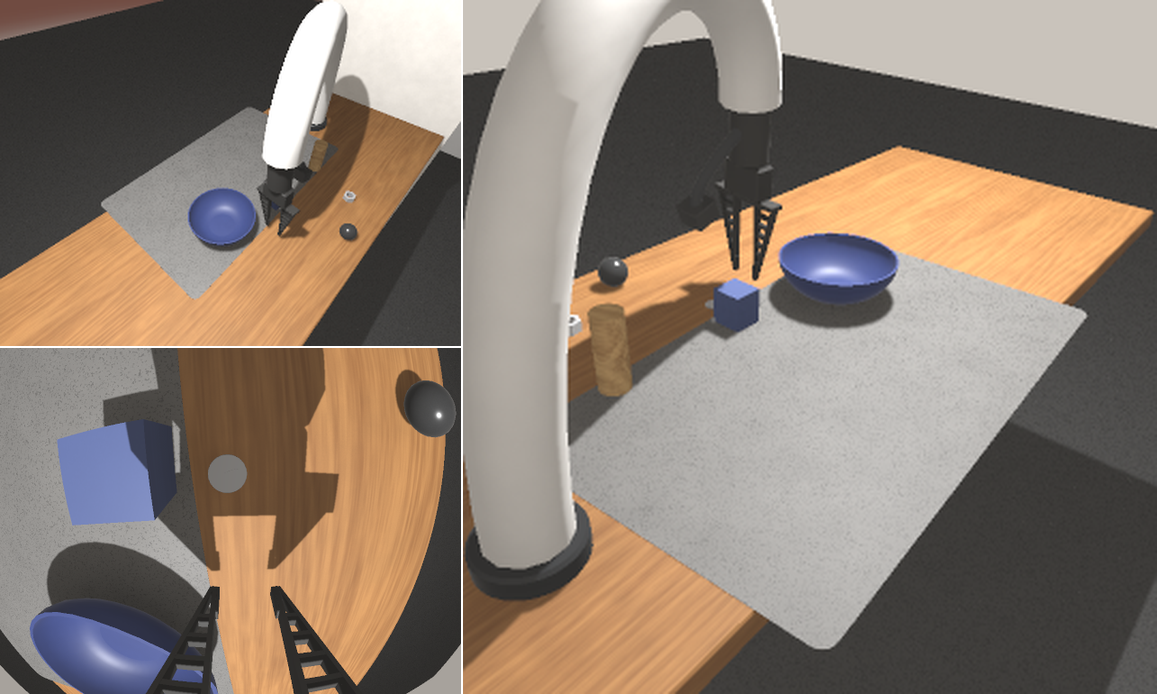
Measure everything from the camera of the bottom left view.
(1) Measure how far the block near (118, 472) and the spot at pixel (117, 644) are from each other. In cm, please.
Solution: Roughly 16.9 cm in a straight line.
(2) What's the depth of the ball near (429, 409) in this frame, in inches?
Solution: The camera is 2.9 in from the ball near (429, 409).
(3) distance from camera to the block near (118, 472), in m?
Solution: Maybe 0.070 m.
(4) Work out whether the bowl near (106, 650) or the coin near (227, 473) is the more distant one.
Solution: The farther one is the bowl.
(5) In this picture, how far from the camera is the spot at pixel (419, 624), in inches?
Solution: It's about 54.7 in away.
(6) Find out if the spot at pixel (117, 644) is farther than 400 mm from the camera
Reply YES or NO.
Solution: NO.
